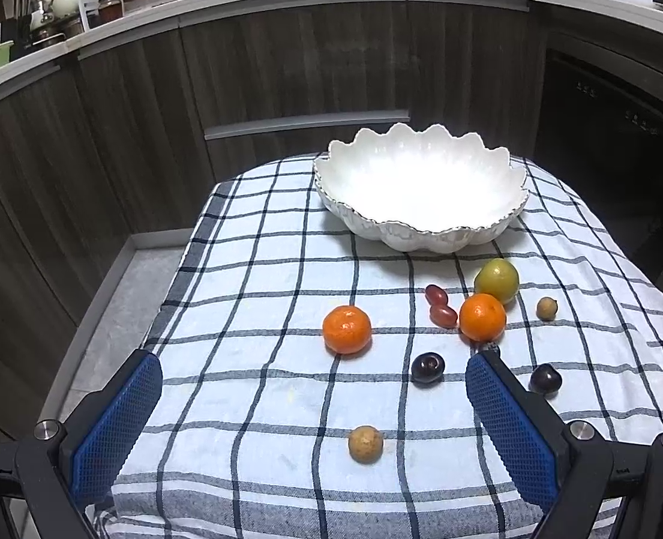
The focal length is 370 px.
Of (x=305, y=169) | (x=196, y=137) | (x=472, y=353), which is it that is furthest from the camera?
(x=196, y=137)

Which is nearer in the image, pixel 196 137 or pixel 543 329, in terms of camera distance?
pixel 543 329

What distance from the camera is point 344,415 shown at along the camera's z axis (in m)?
0.281

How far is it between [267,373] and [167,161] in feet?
2.996

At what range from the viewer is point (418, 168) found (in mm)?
543

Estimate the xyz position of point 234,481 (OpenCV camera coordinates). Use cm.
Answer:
(-7.0, 16.1, 24.0)

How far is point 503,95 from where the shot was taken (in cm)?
88.0

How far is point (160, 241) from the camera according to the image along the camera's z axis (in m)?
1.202

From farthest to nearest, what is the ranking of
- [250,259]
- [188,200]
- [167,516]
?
[188,200] > [250,259] > [167,516]

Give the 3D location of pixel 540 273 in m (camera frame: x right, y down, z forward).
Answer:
(0.241, 0.007, 0.376)

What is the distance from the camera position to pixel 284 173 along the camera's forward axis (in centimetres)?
58.8

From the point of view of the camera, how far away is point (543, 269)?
0.380 metres

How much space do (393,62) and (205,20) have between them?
495mm

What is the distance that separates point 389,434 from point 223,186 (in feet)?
1.494

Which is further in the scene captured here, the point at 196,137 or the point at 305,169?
the point at 196,137

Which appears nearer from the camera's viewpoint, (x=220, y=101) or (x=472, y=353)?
(x=472, y=353)

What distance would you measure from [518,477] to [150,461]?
0.281m

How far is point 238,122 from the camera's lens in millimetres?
934

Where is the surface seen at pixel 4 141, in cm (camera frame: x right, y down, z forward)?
(-74.3, -28.1, 55.3)

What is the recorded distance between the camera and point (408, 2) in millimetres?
721

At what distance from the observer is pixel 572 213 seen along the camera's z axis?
0.446m

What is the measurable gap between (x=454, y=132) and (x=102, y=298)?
1.174 metres

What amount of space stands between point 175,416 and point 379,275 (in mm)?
253
